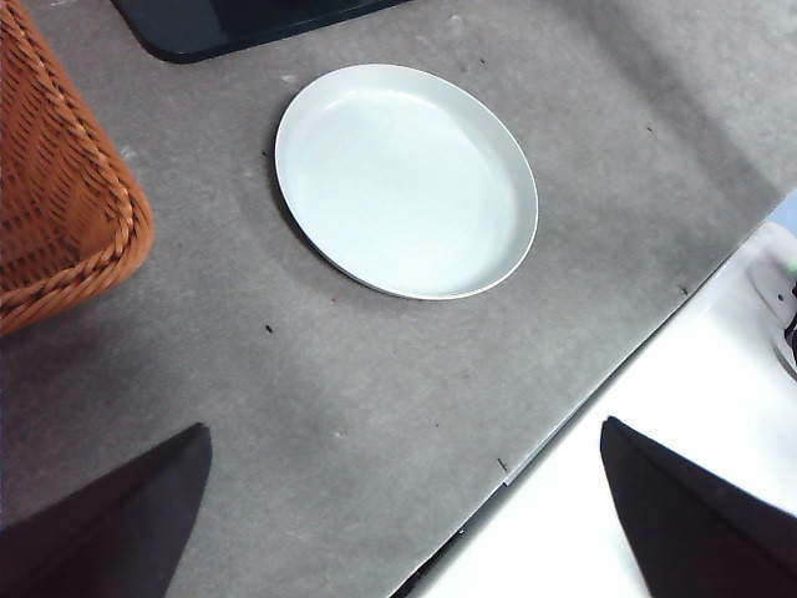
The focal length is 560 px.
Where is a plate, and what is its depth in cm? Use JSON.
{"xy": [405, 180], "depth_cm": 39.8}
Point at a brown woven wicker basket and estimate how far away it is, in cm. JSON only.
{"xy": [76, 217], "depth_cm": 28.5}
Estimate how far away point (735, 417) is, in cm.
42.1
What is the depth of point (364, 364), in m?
0.337
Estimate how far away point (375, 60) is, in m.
0.439
